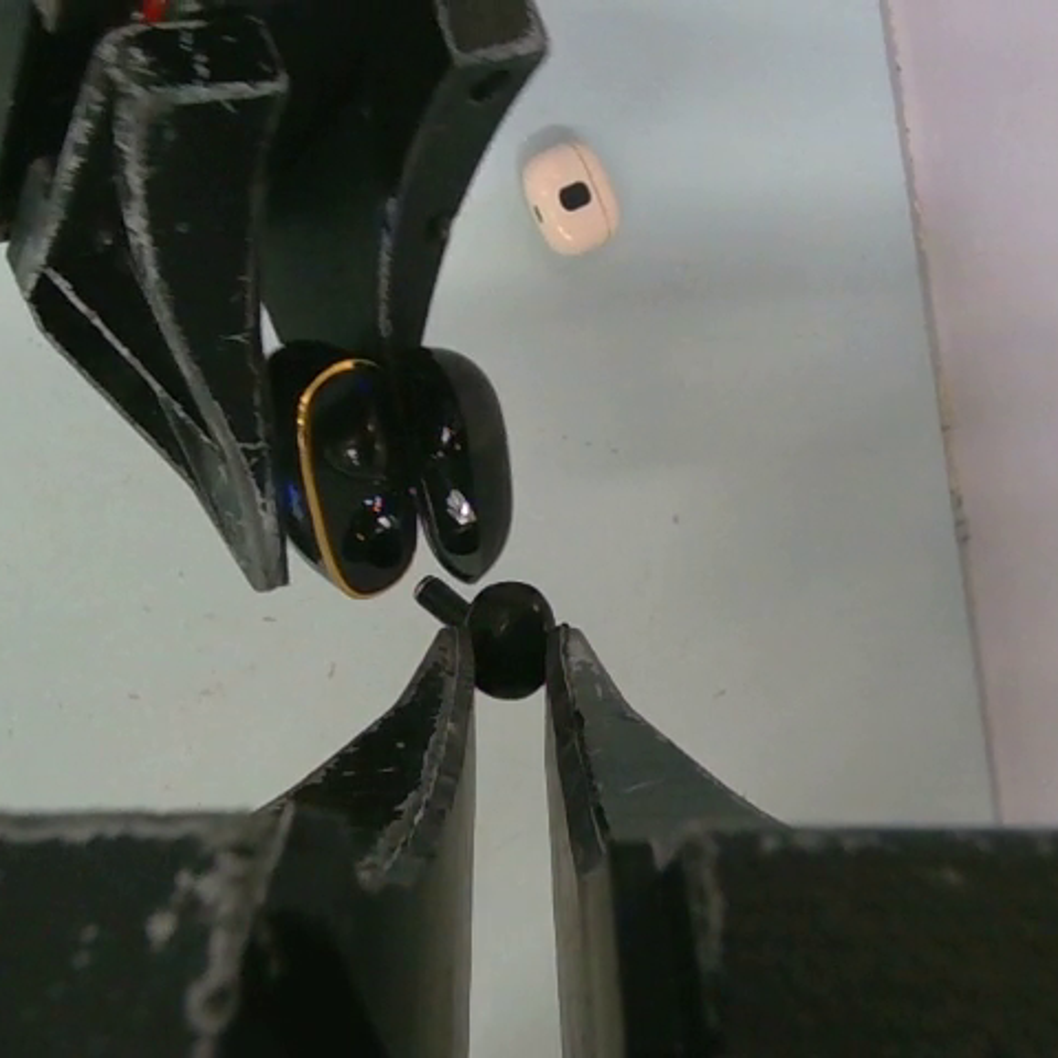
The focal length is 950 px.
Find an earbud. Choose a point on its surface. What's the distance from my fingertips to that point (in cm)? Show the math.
Where the fingertips would meet: at (513, 642), depth ≈ 14.9 cm
Earbud: at (349, 519), depth ≈ 18.7 cm
Ahead = object depth − fingertip depth = 18.7 − 14.9 = 3.8 cm
Right of the fingertips ≈ -3.2 cm
Down from the fingertips ≈ -2.0 cm
Straight-line distance = √(ahead² + right² + down²) = √(3.8² + (-3.2)² + (-2.0)²) = 5.4 cm
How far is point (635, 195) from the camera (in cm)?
52.0
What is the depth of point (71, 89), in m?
0.15
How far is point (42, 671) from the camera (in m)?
0.37
